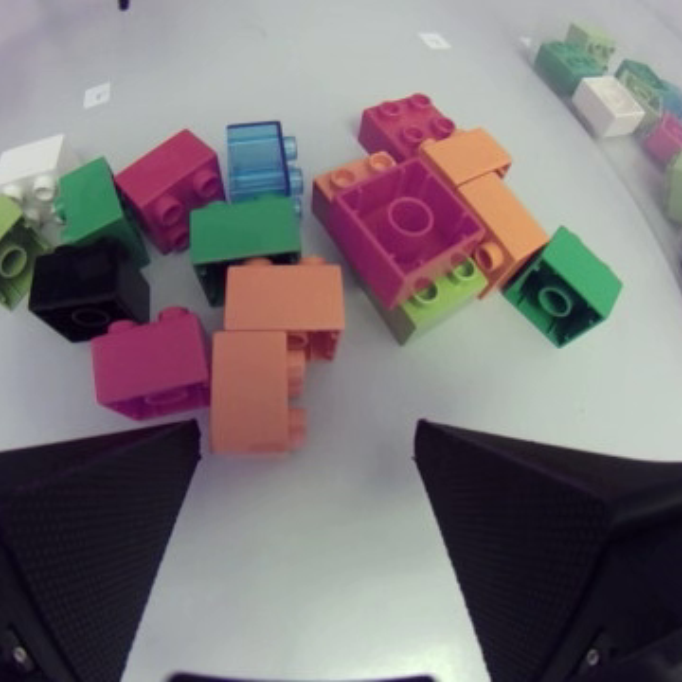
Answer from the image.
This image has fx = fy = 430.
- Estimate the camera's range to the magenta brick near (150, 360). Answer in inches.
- It's roughly 4.2 in from the lens.
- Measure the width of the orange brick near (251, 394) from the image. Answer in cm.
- I'd put it at 1.9 cm.
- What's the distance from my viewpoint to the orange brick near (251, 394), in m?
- Approximately 0.105 m.
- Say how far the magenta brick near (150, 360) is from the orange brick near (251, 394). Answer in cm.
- They're about 2.8 cm apart.
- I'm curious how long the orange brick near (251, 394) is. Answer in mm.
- That's around 30 mm.
